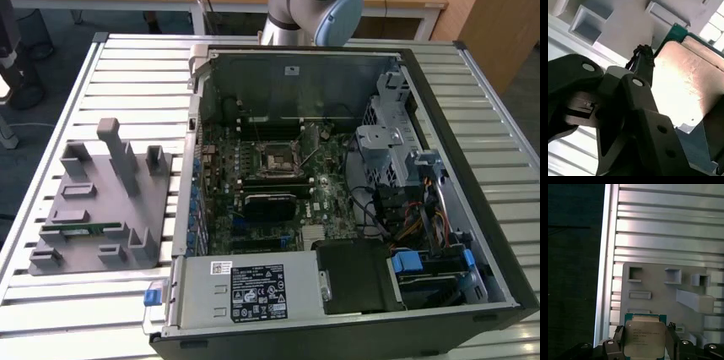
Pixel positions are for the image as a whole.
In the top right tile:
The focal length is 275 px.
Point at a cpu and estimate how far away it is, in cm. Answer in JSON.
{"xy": [689, 83], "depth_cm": 14.8}
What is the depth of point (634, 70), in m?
0.135
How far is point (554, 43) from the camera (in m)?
0.376
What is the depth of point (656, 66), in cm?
14.3
